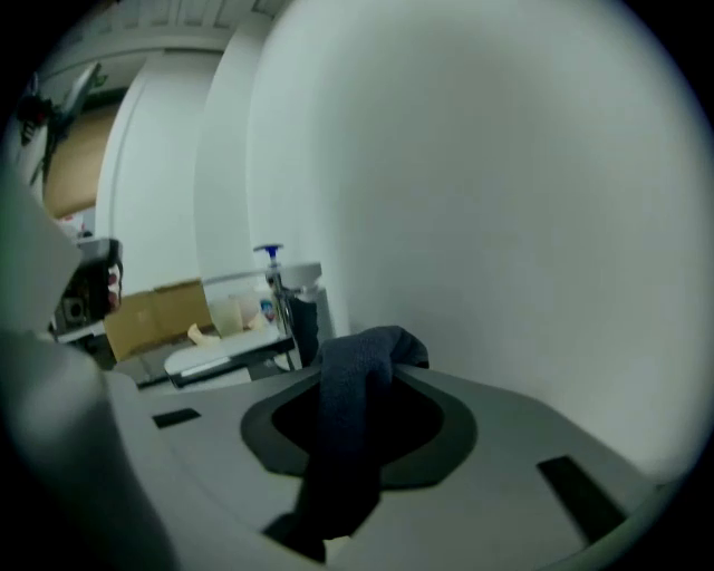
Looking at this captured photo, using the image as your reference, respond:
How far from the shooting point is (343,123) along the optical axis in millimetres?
154

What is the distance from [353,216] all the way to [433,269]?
0.10 metres

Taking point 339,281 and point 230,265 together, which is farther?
point 230,265

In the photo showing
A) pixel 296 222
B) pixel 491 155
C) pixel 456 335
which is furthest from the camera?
pixel 296 222

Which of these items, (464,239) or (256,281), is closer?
(464,239)

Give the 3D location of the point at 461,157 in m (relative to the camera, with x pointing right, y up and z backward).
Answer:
(0.070, 0.083, -0.089)

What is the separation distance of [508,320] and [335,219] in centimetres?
19.8

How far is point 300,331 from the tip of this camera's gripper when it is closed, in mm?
60

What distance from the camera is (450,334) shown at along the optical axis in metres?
0.12

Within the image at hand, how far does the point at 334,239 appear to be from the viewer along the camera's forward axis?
0.689ft

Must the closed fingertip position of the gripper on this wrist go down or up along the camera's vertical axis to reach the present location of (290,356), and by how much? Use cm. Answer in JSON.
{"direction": "down", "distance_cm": 2.3}

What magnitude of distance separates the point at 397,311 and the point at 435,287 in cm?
4.8

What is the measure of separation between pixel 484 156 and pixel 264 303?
27.8 centimetres

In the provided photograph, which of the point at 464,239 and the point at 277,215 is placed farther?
the point at 277,215

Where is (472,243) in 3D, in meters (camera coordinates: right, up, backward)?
(0.077, 0.025, -0.100)

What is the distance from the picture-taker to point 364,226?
0.17 m

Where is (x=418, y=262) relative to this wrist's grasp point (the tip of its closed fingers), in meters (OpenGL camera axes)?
(0.056, 0.067, -0.027)

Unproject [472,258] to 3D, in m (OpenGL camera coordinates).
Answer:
(0.078, 0.015, -0.102)

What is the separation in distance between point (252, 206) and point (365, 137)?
517 millimetres

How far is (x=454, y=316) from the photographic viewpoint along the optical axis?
0.12m

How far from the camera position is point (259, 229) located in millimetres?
455

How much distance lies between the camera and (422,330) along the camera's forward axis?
14.4 cm

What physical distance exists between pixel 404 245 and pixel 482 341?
3.89 inches

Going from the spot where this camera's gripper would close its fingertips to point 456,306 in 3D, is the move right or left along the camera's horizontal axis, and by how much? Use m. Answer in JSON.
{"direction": "right", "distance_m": 0.082}

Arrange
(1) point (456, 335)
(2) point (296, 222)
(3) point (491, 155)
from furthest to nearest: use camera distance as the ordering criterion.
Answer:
(2) point (296, 222) → (1) point (456, 335) → (3) point (491, 155)

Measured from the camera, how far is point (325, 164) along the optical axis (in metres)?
0.19

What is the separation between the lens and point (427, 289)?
13.3 cm
